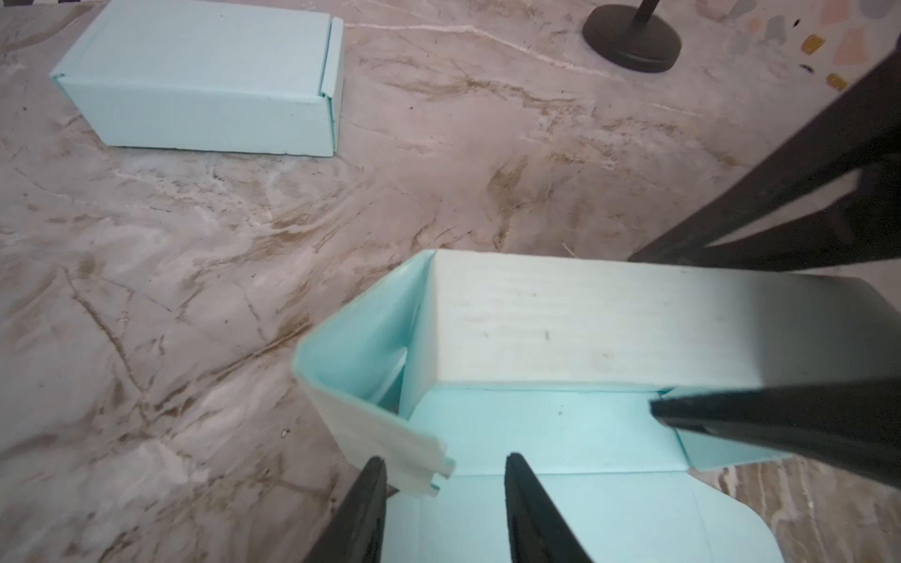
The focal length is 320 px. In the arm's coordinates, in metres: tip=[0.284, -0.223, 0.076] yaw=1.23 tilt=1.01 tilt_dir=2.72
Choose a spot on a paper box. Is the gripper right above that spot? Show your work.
Paper box: at (523, 354)
Spot straight below the gripper: (424, 487)
Gap right in the image ≈ 0.016 m
Gap up in the image ≈ 0.023 m
Image right, in the arm's axes = (cos(yaw), sin(yaw)) = (cos(1.23), sin(1.23)) = (0.334, 0.942)
Image up, in the arm's axes = (-sin(yaw), cos(yaw)) = (-0.942, 0.334)
Move = gap right * image right + gap up * image up = 0.016 * (0.334, 0.942) + 0.023 * (-0.942, 0.334) = (-0.016, 0.023) m
Target = tip + move = (0.284, -0.223) + (-0.016, 0.023) = (0.268, -0.200) m
Distance to move = sqrt((-0.016)^2 + 0.023^2) = 0.028 m
Lined up (within 0.02 m)? 0.028 >= 0.02, so no
